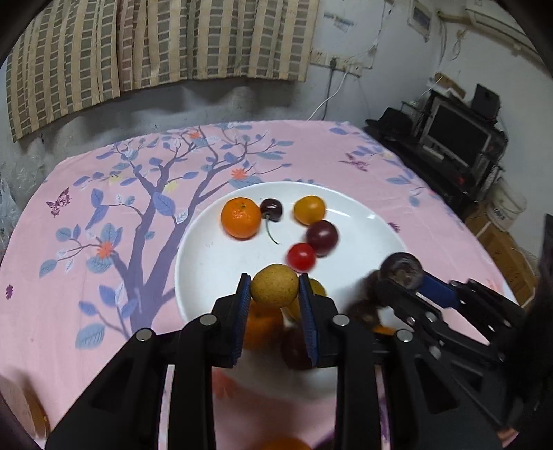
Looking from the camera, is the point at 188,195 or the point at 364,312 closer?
the point at 364,312

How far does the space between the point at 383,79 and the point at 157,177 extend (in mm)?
1339

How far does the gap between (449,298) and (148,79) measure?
0.955 m

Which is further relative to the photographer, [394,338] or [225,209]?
[225,209]

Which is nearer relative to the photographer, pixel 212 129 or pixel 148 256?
pixel 148 256

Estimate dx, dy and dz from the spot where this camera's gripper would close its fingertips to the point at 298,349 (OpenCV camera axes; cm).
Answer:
(1.8, 5.1, 0.2)

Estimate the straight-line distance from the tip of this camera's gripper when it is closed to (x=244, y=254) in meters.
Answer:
0.103

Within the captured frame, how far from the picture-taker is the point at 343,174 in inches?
15.07

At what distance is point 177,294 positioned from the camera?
15.5 centimetres

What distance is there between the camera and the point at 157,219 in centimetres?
24.7

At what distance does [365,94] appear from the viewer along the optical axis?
98.8 cm

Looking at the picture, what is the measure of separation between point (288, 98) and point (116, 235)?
975 mm

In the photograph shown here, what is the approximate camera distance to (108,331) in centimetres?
14.1

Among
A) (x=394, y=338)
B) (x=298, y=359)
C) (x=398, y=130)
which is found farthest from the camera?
(x=398, y=130)

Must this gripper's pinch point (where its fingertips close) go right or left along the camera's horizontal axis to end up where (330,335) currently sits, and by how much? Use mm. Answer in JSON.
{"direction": "right", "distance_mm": 22}

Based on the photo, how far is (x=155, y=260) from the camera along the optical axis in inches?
8.17

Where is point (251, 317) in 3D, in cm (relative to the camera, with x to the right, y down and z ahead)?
(-1.6, 6.6, 14.7)

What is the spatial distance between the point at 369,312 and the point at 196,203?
0.247 meters

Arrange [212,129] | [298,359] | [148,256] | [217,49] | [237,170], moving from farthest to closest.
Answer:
[217,49], [212,129], [237,170], [148,256], [298,359]

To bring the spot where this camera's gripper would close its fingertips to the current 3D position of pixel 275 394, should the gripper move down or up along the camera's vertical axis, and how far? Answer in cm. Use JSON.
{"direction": "down", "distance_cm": 7.8}

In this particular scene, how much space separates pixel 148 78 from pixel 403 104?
141.7cm

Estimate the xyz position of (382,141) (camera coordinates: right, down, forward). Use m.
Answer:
(0.634, -0.504, 1.053)

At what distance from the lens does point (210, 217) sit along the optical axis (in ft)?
0.748

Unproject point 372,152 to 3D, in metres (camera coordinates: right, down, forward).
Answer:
(0.250, -0.191, 0.477)

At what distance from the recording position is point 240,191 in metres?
0.261

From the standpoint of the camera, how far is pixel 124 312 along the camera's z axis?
0.160 metres

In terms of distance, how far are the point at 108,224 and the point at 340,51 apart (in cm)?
119.8
